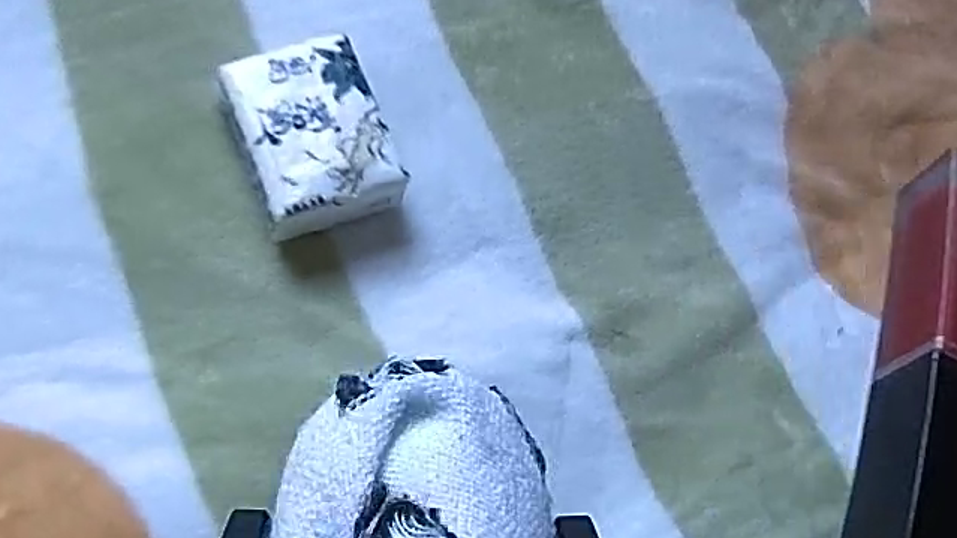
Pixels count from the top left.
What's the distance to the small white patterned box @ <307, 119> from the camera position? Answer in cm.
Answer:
30.0 centimeters
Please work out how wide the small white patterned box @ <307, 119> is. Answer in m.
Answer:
0.046 meters
